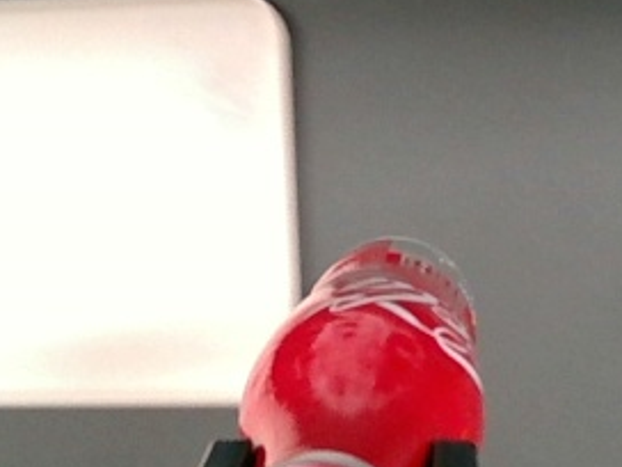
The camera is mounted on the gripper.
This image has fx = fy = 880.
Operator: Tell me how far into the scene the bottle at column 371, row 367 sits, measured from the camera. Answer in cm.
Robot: 16.2 centimeters
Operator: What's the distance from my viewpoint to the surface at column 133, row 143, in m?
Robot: 0.581 meters
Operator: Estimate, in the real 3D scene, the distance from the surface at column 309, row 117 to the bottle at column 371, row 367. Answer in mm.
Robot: 414 millimeters
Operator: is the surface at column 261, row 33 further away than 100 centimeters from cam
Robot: no
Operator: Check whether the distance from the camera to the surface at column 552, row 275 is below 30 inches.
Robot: yes
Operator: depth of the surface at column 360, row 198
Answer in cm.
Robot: 56.5 centimeters
